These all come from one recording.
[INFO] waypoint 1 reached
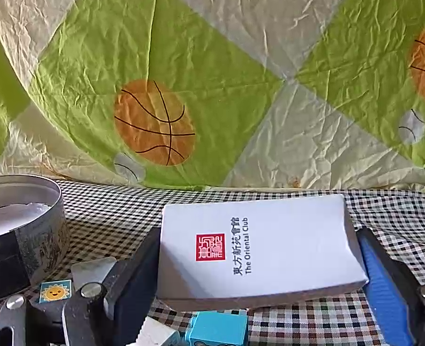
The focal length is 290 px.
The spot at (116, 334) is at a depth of 69 millimetres.
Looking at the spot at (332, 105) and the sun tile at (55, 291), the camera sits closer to the sun tile at (55, 291).
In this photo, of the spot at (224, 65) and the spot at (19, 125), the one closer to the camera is the spot at (224, 65).
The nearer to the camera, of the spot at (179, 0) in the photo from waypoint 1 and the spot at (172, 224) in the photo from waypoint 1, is the spot at (172, 224) in the photo from waypoint 1.
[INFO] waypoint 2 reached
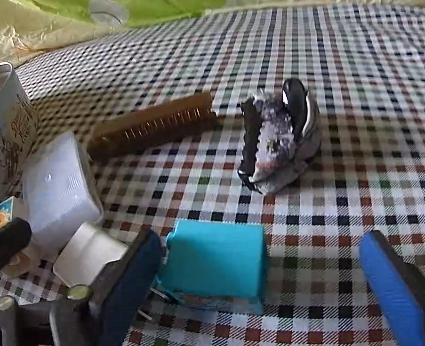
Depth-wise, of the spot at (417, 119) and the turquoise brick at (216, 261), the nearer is the turquoise brick at (216, 261).
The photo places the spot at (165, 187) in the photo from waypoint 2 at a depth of 182 millimetres.
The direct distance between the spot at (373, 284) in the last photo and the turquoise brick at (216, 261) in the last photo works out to 60 millimetres.
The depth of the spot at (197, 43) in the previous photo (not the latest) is 462 millimetres.
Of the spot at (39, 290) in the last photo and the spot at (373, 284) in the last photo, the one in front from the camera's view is the spot at (373, 284) in the last photo.
